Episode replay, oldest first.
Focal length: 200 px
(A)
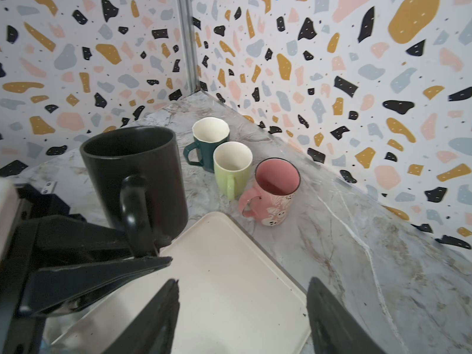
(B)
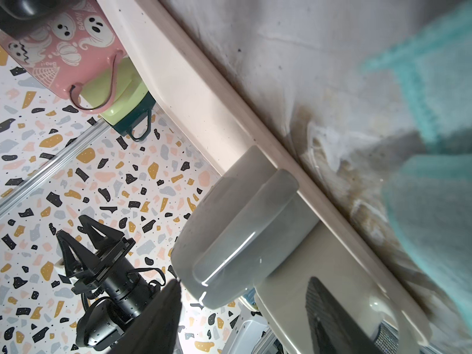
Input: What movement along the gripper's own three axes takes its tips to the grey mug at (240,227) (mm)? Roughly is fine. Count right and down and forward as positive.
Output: +0, -14, +25
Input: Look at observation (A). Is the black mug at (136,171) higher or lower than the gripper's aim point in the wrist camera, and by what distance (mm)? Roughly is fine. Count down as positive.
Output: -17
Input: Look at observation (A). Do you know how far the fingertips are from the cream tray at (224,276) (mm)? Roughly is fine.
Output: 303
